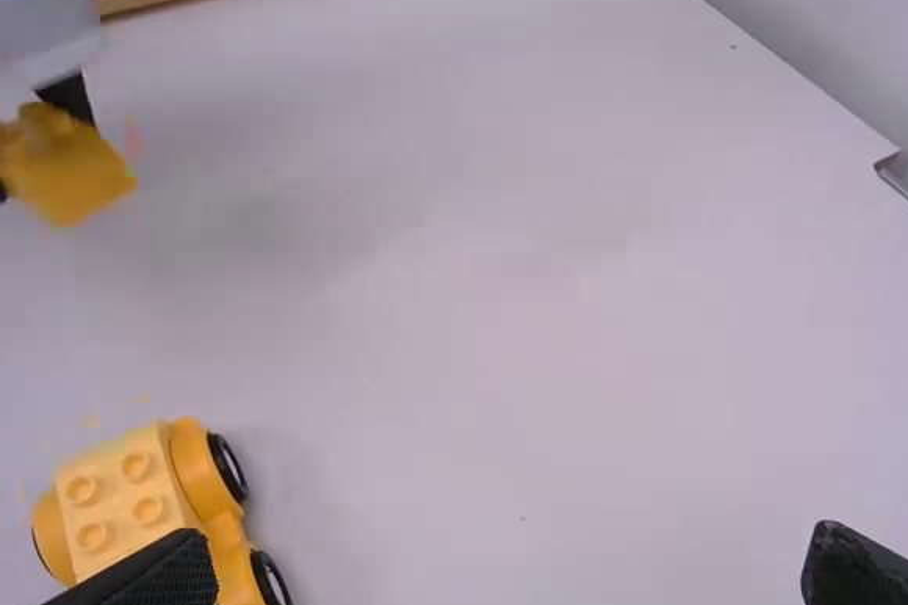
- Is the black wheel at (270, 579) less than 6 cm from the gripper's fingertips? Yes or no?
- No.
